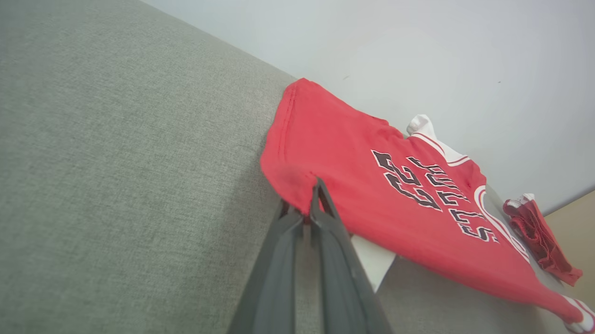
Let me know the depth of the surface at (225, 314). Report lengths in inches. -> 4.7 in.
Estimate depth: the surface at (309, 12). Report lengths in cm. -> Roughly 48.8 cm.
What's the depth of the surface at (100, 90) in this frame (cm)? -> It's about 16.6 cm away.
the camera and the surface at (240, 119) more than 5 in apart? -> Yep
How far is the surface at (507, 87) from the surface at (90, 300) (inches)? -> Close to 36.1 in.
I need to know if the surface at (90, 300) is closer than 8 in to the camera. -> Yep
